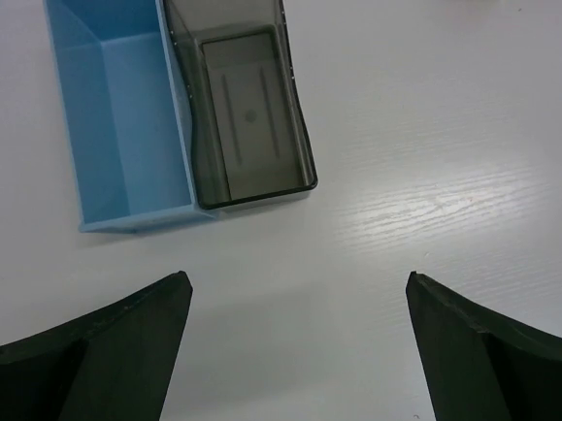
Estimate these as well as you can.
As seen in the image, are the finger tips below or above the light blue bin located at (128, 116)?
Below.

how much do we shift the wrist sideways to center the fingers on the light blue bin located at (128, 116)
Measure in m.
Left: 0.145 meters.

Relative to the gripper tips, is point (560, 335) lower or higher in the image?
Lower.

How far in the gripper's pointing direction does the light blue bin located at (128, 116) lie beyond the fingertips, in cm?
About 19.3 centimeters.

